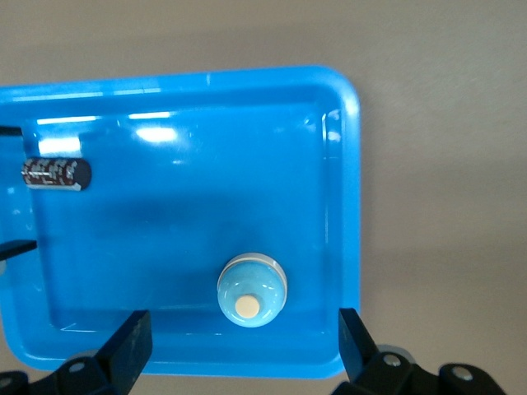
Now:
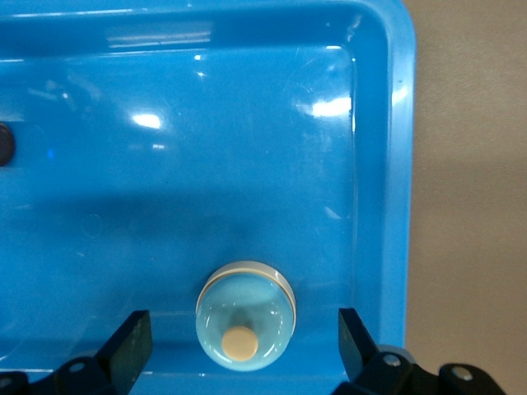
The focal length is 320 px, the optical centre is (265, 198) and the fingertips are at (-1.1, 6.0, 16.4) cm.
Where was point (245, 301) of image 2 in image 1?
[251, 279]
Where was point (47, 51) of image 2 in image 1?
[112, 111]
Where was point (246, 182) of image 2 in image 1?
[252, 195]
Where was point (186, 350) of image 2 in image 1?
[209, 316]
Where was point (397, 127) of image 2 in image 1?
[350, 159]
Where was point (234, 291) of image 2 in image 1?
[243, 273]
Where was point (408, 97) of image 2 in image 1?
[356, 140]
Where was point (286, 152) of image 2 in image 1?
[278, 175]
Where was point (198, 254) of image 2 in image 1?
[218, 248]
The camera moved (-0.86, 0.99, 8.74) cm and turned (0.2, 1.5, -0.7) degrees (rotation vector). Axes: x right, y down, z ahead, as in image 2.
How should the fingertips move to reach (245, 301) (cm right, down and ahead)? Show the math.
Same point in image 1: (251, 279)
Lens distortion: small
Without the rotation = (251, 279) rotated by (-0.2, -1.5, 0.7) degrees = (242, 280)
Shift in y = 280 - 301 = -21 px
Pixels from centre = 280 - 198 = 82 px
Depth = (focal length * move down - pixels from centre * move ahead) / shift = (320 * 0.99 - 82 * 8.74) / (-21) = (316.8 - 716.68) / (-21) = -399.88 / (-21) = 19.0 cm
Right of the camera = (x - centre x) * depth / focal length = (245 - 265) * 19.0 / 320 = -1.2 cm
Down from the camera = (y - centre y) * depth / focal length = (301 - 198) * 19.0 / 320 = 6.1 cm
Offset = (right, down, depth) - fingertips = (-1.2, 6.1, 19.0) - (-1.1, 6.0, 16.4) = (-0.1, 0.1, 2.6) cm
Is that point where the fingertips would close? no
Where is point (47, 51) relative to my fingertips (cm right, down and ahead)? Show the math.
Same point in image 1: (112, 111)
Lens distortion: small
Without the rotation = (112, 111) rotated by (-0.2, -1.5, 0.7) degrees = (103, 109)
Shift in y = 109 - 51 = 58 px
Pixels from centre = 109 - 198 = -89 px
Depth = (focal length * move down - pixels from centre * move ahead) / shift = (320 * 0.99 - (-89) * 8.74) / 58 = (316.8 - (-777.86)) / 58 = 1094.66 / 58 = 18.9 cm
Right of the camera ≈ -13.0 cm
Down from the camera ≈ -8.9 cm
Offset = (right, down, depth) - fingertips = (-13.0, -8.9, 18.9) - (-1.1, 6.0, 16.4) = (-11.9, -14.9, 2.5) cm
Is that point where the fingertips would close? no
